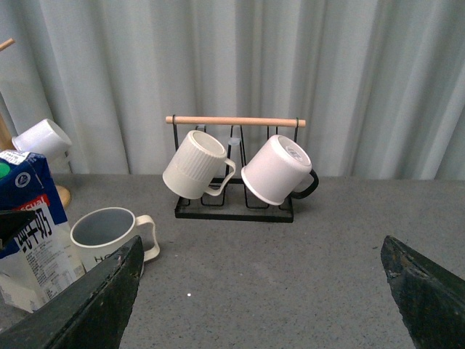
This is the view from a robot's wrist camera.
Only counting the approach direction, the cup at pixel (x=199, y=158) is forward of the fingertip plane by 34.6 cm.
In the left-right direction, the cup at pixel (x=199, y=158) is displaced from the claw by 6.4 cm left.
